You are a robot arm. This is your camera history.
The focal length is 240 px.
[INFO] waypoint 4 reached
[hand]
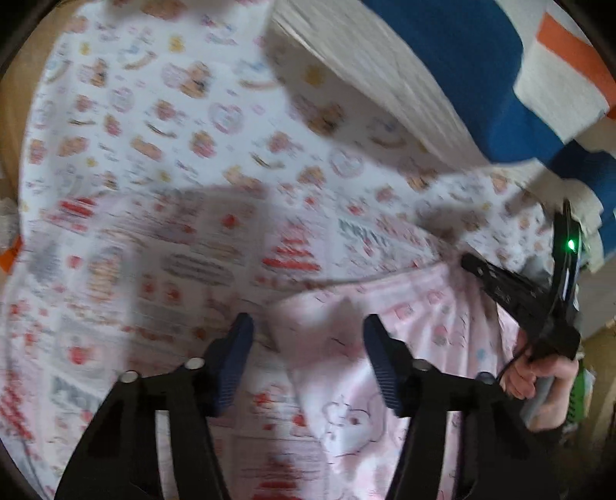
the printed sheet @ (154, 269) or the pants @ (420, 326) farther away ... pants
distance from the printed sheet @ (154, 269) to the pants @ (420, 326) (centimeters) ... 20
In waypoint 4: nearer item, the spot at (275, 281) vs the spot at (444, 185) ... spot at (275, 281)
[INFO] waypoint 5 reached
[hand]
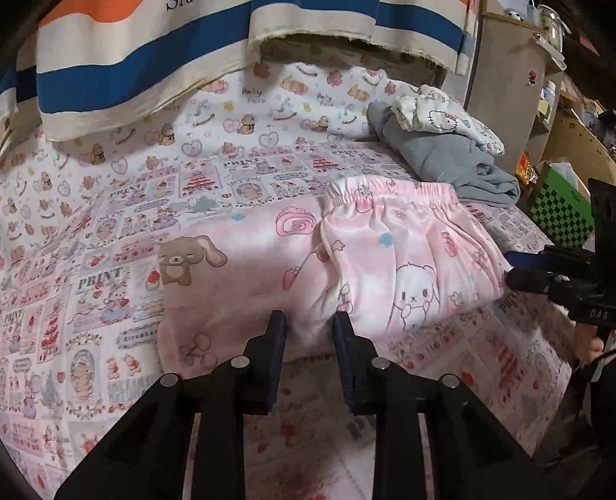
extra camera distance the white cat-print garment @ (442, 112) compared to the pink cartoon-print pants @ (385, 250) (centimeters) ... 12
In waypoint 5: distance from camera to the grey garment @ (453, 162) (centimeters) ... 27
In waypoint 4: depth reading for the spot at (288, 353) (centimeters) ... 12
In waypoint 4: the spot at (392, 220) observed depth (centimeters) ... 23
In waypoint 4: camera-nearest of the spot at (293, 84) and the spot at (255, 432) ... spot at (255, 432)
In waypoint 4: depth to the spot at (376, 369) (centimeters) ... 9
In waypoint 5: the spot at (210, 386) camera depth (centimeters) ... 6
